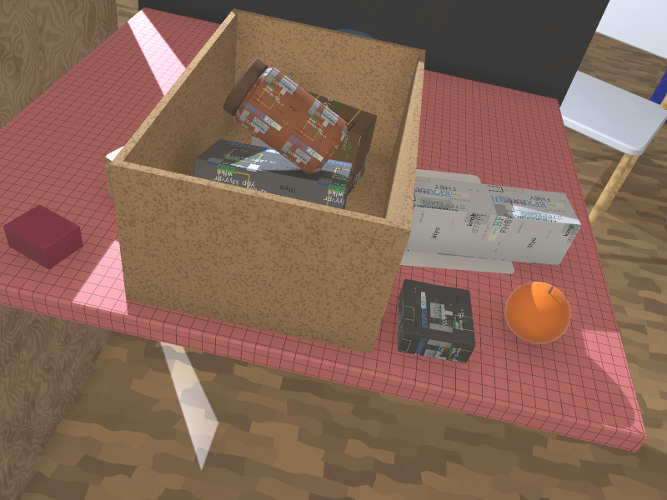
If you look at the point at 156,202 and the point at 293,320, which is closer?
the point at 156,202

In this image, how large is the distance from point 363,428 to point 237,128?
89.7cm

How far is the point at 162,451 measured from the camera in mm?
1349

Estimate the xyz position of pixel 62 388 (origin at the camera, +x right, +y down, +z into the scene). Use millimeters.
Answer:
(-615, 316, 1334)

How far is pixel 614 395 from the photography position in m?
0.62

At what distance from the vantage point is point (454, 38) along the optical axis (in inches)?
42.78

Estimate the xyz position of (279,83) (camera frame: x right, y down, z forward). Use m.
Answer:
(-0.054, -0.168, 0.594)

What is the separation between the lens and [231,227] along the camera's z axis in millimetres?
521

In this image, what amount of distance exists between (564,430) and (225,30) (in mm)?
603

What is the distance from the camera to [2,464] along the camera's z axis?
1136 mm

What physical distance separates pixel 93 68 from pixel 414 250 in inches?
23.79

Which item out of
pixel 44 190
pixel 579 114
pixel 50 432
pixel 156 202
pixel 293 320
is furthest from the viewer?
pixel 579 114

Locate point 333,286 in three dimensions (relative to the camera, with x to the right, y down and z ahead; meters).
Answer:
(0.000, 0.034, 0.550)

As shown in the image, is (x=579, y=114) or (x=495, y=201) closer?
(x=495, y=201)

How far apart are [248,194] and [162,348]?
116.9 cm

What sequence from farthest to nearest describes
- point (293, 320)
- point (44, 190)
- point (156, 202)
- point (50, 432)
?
point (50, 432) > point (44, 190) > point (293, 320) > point (156, 202)

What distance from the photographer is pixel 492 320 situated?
668 millimetres

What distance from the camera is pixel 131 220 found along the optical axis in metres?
0.53

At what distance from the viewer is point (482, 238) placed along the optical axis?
72.2cm

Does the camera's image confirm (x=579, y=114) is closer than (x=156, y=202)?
No

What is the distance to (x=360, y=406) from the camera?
1.52 m

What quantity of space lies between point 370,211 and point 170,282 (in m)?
0.30

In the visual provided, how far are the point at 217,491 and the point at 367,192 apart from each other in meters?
0.85
